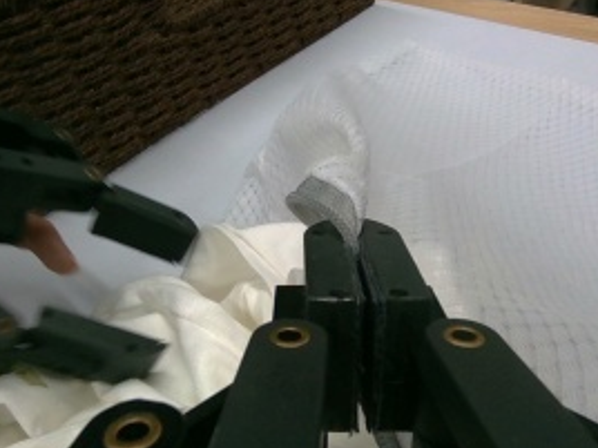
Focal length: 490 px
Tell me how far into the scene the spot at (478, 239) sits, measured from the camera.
24.1 cm

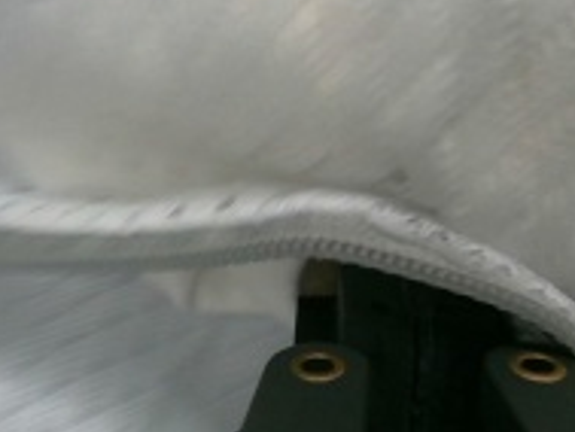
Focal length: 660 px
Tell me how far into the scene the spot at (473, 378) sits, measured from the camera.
7.9 cm

